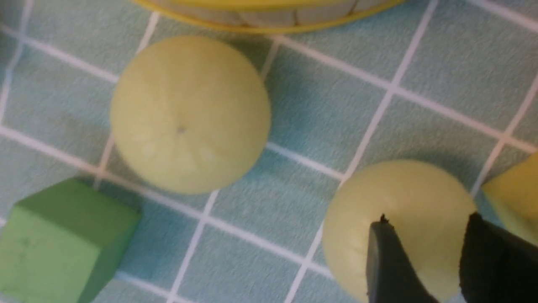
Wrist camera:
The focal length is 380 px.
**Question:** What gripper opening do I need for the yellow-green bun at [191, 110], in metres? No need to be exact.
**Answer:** Approximately 0.05 m.

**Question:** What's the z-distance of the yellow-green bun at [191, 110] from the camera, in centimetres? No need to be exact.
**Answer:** Approximately 12 cm.

